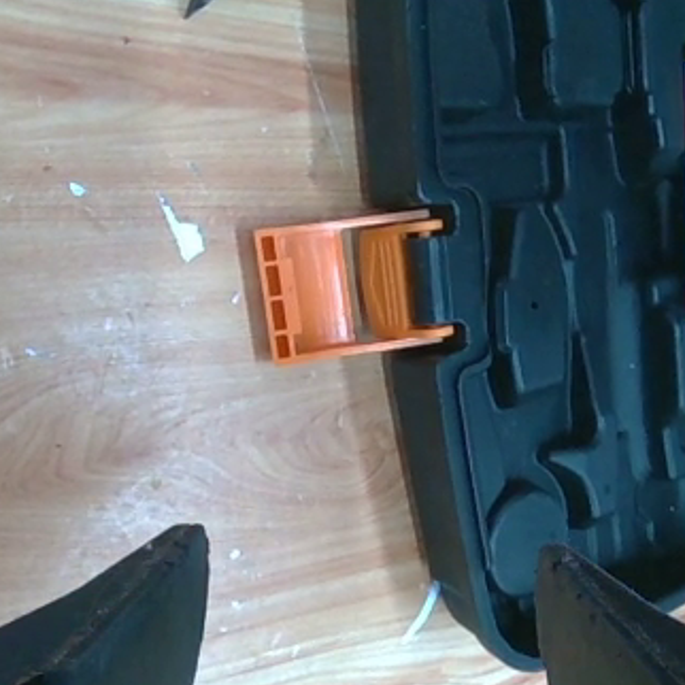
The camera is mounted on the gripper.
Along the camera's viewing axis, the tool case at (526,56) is 9.4 in out.
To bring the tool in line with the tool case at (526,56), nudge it right.
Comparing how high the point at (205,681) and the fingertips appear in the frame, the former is lower.
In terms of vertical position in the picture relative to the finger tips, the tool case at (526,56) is further up.
